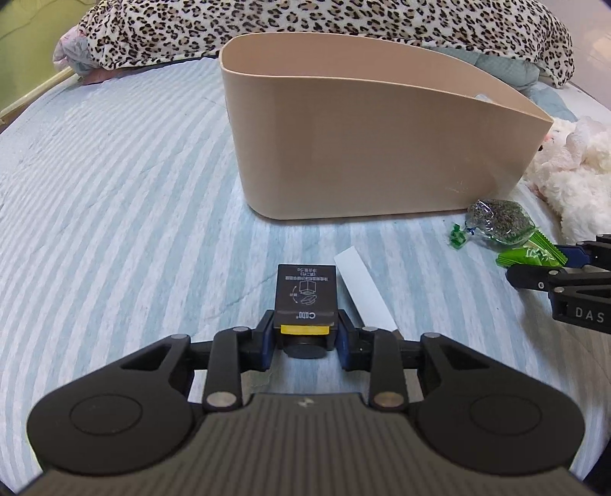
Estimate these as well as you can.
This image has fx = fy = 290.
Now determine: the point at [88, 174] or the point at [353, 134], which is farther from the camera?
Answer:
The point at [88, 174].
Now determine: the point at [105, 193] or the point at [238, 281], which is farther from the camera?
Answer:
The point at [105, 193].
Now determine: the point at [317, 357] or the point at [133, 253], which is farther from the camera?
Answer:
The point at [133, 253].
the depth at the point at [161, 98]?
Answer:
0.382 meters.
